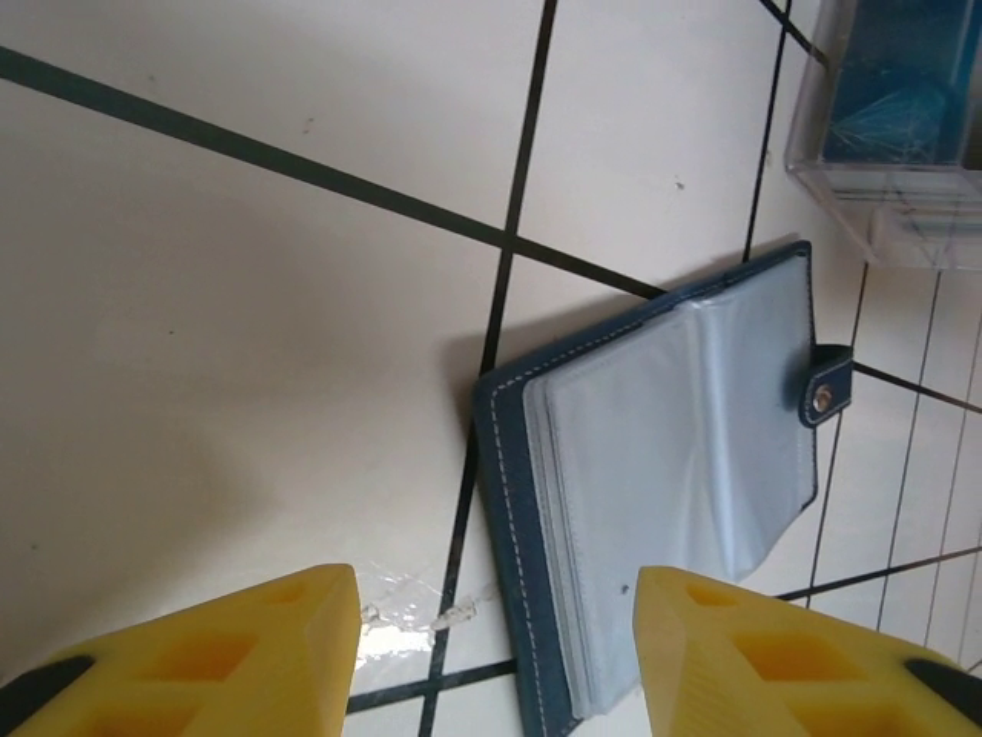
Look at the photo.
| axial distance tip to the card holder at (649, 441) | 6.6 cm. |
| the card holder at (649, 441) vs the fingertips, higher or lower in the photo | Higher. |
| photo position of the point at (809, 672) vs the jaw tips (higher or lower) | Lower. |
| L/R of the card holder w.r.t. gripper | Right. |
